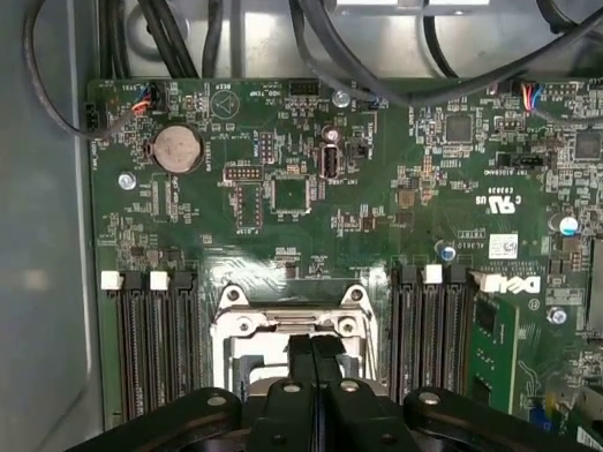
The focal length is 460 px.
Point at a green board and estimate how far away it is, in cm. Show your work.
Location: (280, 210)
Endpoints: (95, 253), (592, 242)
Span in the image = √((592 - 95)² + (253 - 242)²) = 497 px
Real span ≈ 22.6 cm
Depth = focal length × real span / span in the image = 460 × 22.6 / 497 = 20.9 cm
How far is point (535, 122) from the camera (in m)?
0.20
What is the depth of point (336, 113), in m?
0.20
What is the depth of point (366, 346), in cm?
21.0
